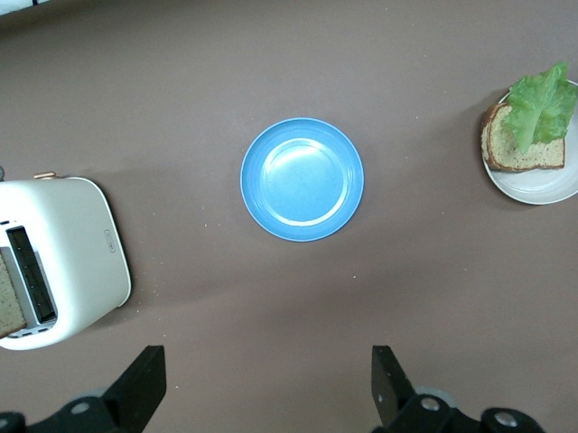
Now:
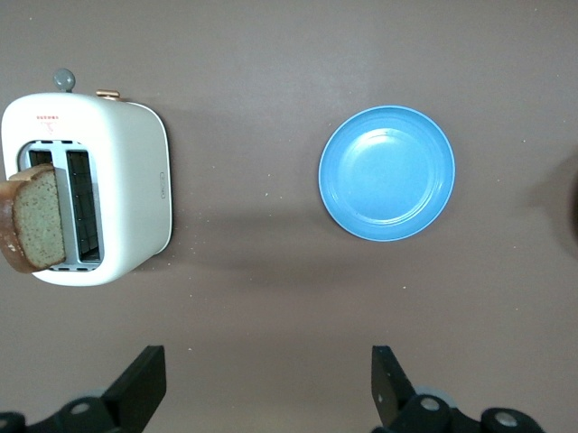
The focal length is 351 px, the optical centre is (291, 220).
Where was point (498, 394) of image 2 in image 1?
[477, 356]
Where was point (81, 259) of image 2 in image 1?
[41, 321]
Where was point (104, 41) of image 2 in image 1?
[35, 133]
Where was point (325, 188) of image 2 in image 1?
[254, 206]
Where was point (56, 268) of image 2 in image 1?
[19, 335]
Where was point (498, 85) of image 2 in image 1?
[377, 77]
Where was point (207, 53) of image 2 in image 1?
[123, 120]
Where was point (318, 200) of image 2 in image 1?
[251, 218]
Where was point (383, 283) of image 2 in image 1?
[334, 278]
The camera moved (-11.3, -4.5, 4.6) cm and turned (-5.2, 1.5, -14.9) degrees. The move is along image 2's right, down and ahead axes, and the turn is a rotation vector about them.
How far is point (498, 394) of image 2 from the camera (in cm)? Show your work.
Same point in image 1: (477, 356)
Lens distortion: small
With the camera's turn undone = (477, 356) rotated by (5.2, -1.5, 14.9) degrees = (424, 359)
Parallax in x = 424 - 498 = -74 px
Pixels from centre = 424 - 291 = 133 px
Depth = (focal length * move right - pixels from centre * move ahead) / parallax = (351 * (-11.3) - 133 * 4.6) / (-74) = (-3966.3 - 611.8) / (-74) = -4578.1 / (-74) = 61.9 cm
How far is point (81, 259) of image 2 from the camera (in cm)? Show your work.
Same point in image 1: (41, 321)
Lens distortion: small
With the camera's turn undone = (41, 321) rotated by (5.2, -1.5, 14.9) degrees = (17, 221)
Parallax in x = 17 - 81 = -64 px
Pixels from centre = 17 - 291 = -274 px
Depth = (focal length * move right - pixels from centre * move ahead) / parallax = (351 * (-11.3) - (-274) * 4.6) / (-64) = (-3966.3 - (-1260.4)) / (-64) = -2705.9 / (-64) = 42.3 cm
